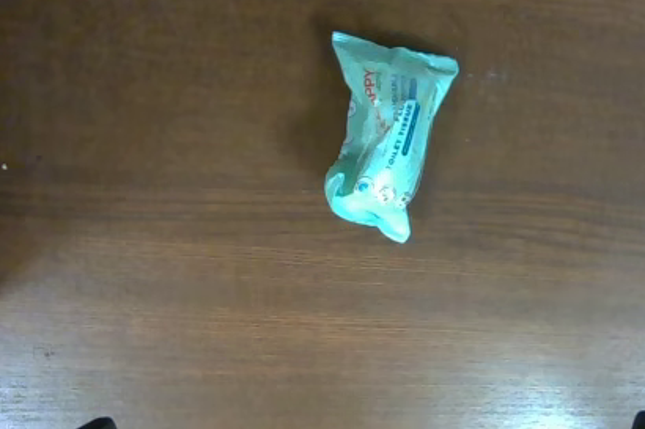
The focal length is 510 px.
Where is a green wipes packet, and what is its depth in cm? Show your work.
Position in the image: (400, 79)
Edge pixels: (356, 222), (396, 47)
Size in pixels = √((396 − 356)² + (222 − 47)²) = 180 px
True size ≈ 11.4 cm
Depth = focal length × true size ÷ size in pixels = 510 × 11.4 ÷ 180 = 32.3 cm
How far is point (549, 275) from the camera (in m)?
0.390
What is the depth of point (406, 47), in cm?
34.8
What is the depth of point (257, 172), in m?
0.350
